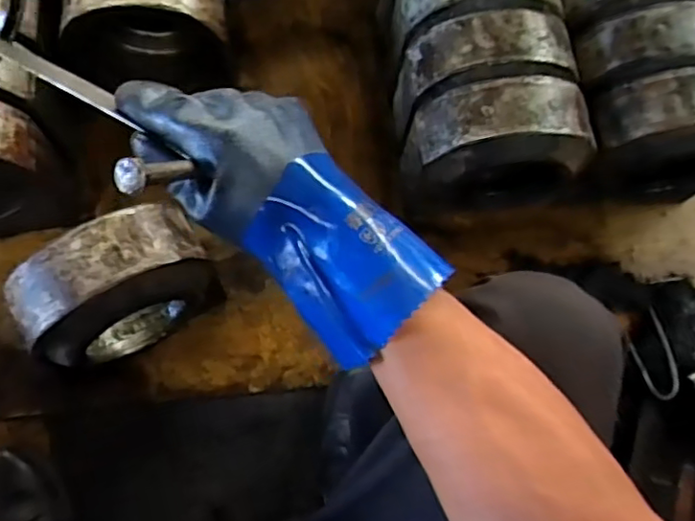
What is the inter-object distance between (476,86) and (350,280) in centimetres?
49.7

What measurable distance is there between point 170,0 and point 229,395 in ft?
1.73

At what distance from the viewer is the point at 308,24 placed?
42.24 inches

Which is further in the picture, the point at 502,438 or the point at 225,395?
the point at 225,395

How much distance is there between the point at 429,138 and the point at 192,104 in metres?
0.47

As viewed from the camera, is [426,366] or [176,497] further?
[176,497]

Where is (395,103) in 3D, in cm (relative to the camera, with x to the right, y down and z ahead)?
(7.4, -24.5, 95.1)

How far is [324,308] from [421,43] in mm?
579

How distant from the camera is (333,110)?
38.82 inches

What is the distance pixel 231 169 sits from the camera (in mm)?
342

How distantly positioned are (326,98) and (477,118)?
12.65 inches

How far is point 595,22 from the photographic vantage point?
0.86 meters

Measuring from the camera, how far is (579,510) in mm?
313

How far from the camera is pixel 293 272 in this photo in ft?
1.18

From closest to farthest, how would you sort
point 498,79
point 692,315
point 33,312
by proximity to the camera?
point 33,312, point 498,79, point 692,315

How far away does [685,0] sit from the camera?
2.686 feet

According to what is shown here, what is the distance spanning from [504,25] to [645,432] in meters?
0.58

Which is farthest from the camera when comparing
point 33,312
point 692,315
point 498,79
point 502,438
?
point 692,315

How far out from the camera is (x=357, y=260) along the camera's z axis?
0.35 m

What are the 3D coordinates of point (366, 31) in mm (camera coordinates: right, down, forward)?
(33, -398, 1054)

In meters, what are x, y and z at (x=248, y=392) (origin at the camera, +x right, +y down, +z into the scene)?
(-0.138, 0.184, 0.842)

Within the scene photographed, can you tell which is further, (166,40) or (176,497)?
(166,40)

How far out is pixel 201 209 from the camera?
0.36 metres
